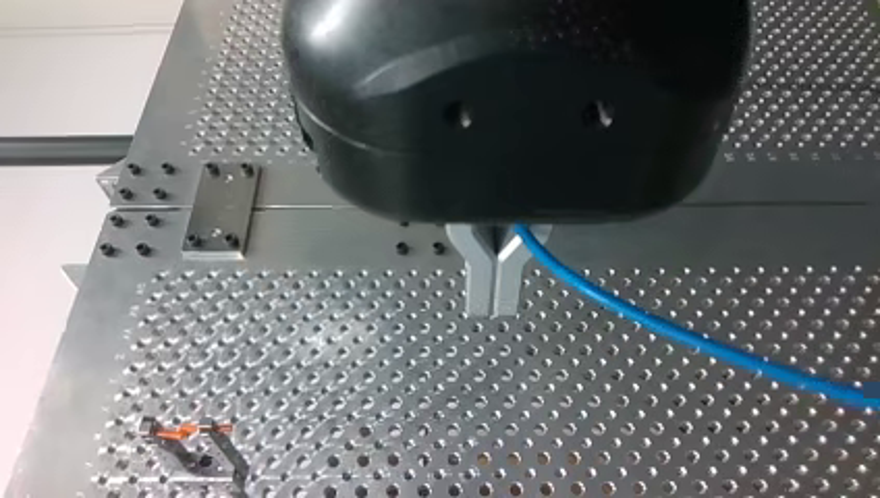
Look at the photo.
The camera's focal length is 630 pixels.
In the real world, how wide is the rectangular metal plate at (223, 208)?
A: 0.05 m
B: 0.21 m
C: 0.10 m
A: 0.05 m
